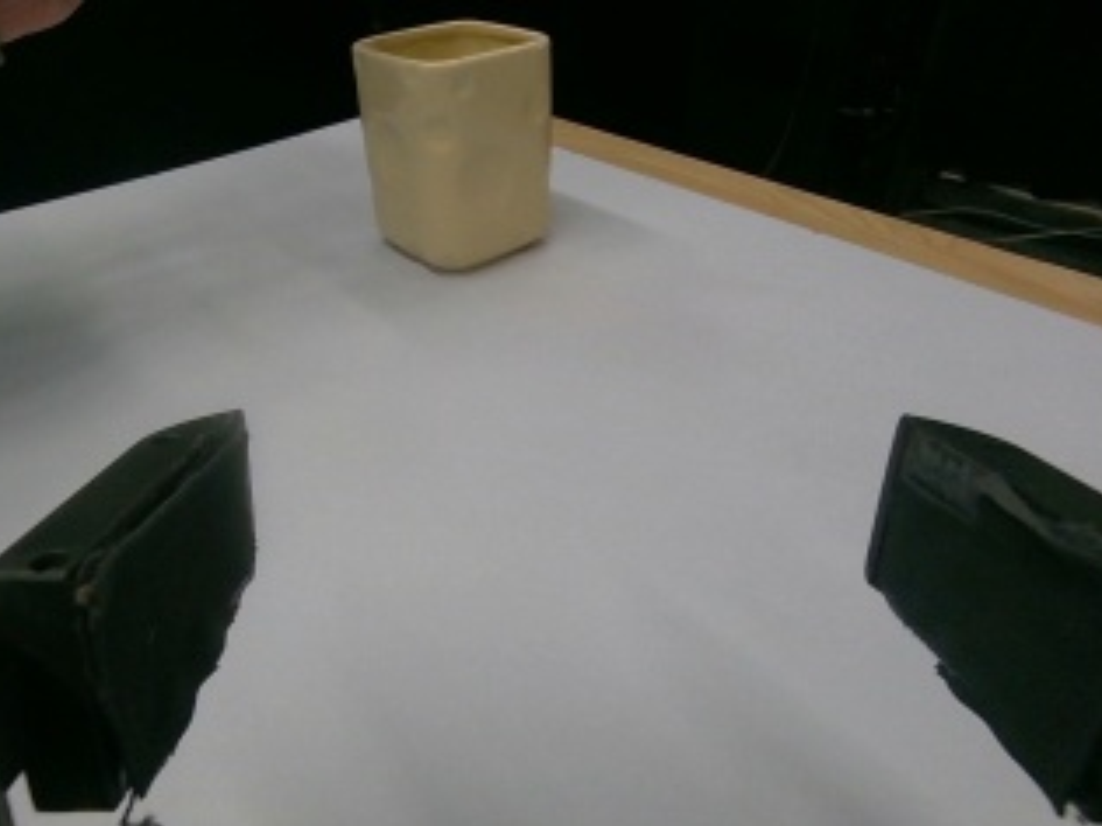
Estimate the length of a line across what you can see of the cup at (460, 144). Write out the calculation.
Actual span ~ 9.4 cm
Edge pixels: (370, 150), (548, 139)
Span in pixels = sqrt((548 - 370)**2 + (150 - 139)**2) = 178 px
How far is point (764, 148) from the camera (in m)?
1.52
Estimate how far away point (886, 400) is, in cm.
31.2
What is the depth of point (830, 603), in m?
0.23
